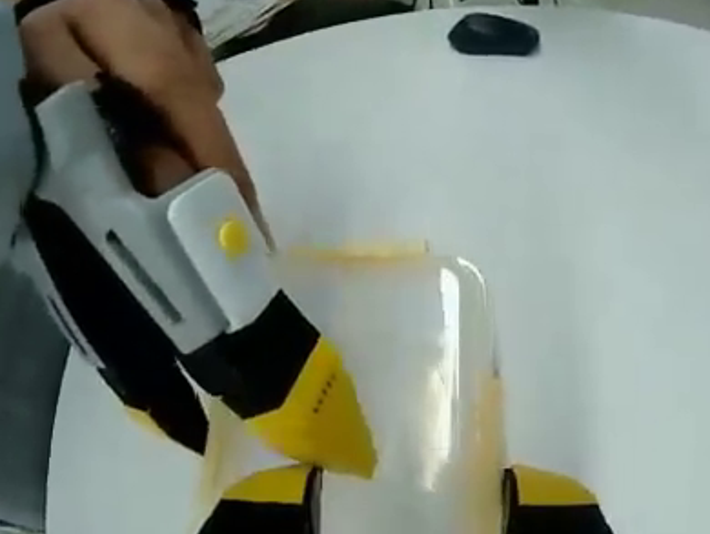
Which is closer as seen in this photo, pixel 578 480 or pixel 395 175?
pixel 578 480

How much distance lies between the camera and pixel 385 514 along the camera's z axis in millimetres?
171

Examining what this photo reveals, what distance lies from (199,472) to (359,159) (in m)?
0.266

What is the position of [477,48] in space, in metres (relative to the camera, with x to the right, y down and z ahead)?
(0.125, -0.239, 0.350)

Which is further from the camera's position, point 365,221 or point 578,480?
point 365,221

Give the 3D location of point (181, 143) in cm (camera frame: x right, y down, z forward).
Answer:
(-4.0, -2.8, 7.9)

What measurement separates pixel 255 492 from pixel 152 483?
209mm

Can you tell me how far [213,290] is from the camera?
0.072 m

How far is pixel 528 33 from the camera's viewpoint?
1.064 feet

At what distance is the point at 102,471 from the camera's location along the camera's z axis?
23.2cm

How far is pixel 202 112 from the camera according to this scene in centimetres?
8.0

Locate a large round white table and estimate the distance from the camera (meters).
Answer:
(674, 181), 0.213 meters

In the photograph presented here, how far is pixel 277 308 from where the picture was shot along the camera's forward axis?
0.286 ft

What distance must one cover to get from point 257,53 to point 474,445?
0.585 meters

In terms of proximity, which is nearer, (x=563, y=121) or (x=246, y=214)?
(x=246, y=214)

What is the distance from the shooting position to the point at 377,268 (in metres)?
0.250

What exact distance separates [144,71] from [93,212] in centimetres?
3.3

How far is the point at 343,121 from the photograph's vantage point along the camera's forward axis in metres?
0.347

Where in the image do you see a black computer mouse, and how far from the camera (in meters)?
(496, 35), 0.336 meters
